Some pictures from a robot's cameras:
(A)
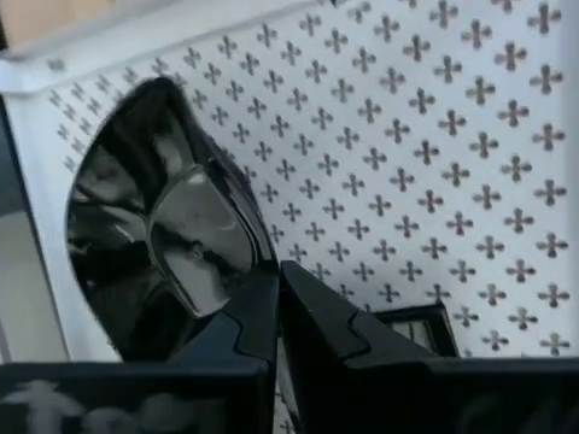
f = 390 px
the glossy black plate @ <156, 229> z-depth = 0.138 meters
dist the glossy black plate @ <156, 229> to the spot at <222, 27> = 0.078 meters
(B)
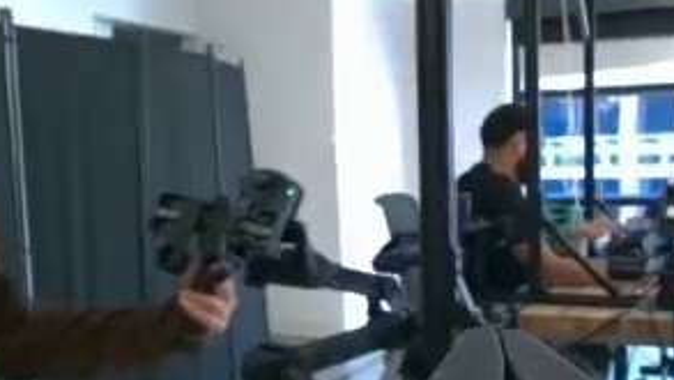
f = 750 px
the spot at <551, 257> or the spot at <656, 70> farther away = The spot at <656, 70>
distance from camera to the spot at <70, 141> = 2.964 meters
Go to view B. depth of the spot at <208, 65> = 3.680 meters
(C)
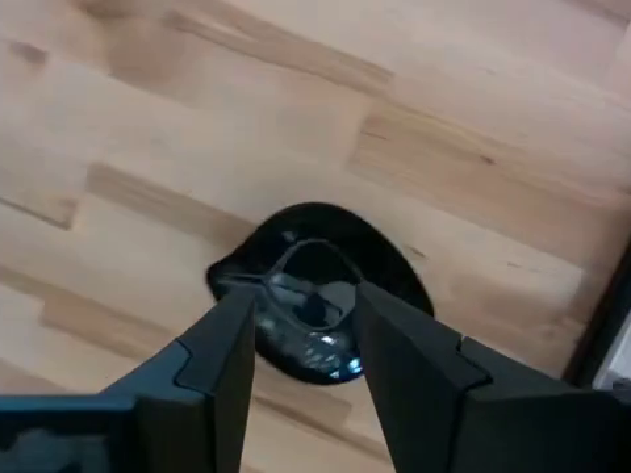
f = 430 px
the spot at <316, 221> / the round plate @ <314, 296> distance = 0.039 meters
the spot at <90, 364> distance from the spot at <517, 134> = 0.264 meters
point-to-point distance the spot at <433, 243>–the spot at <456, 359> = 0.167 meters
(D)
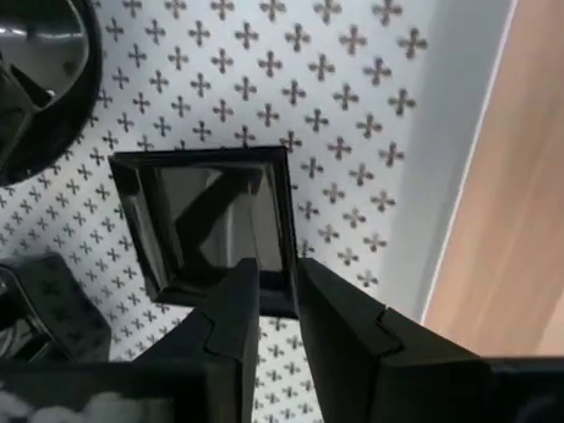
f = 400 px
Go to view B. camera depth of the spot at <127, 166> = 3.196 meters
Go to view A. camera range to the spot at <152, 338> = 0.145 meters
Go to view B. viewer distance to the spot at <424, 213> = 0.898 meters
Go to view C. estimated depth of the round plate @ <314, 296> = 0.217 meters
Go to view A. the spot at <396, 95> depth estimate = 0.129 meters
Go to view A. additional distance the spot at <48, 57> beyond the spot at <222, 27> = 0.028 meters
